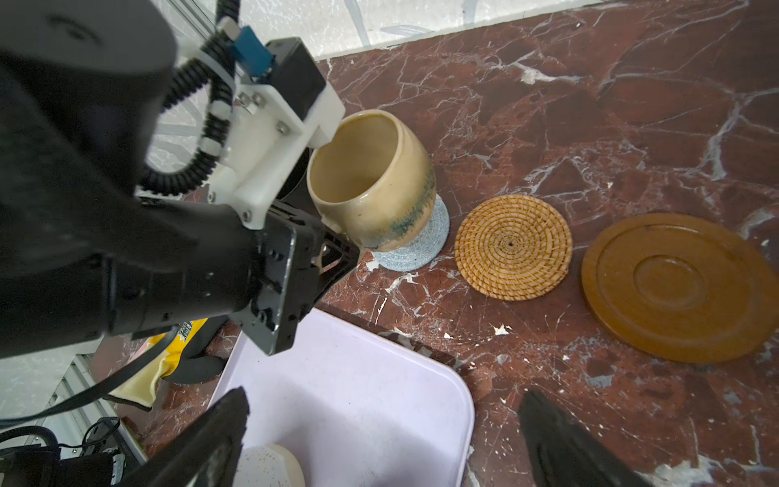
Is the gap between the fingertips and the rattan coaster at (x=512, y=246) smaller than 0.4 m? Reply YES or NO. YES
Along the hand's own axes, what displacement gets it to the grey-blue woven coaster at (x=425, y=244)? The gripper should go 5.6 cm right, 5.4 cm down and 21.8 cm forward.
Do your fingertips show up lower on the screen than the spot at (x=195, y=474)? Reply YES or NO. NO.
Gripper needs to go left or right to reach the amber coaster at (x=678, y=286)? Confirmed: right.
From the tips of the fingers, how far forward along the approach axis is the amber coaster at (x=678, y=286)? Roughly 10.9 cm ahead of the tips.
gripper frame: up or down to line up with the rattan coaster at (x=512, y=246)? In the tool frame, pointing straight at the rattan coaster at (x=512, y=246) requires the gripper to move down.
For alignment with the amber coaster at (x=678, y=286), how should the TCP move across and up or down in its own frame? The in-plane displacement from the gripper axis to the amber coaster at (x=678, y=286) amounts to 23.0 cm right and 3.2 cm down.
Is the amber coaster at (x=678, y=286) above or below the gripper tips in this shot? In the shot, the amber coaster at (x=678, y=286) is above the gripper tips.
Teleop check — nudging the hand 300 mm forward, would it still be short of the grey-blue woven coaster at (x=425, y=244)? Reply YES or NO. NO
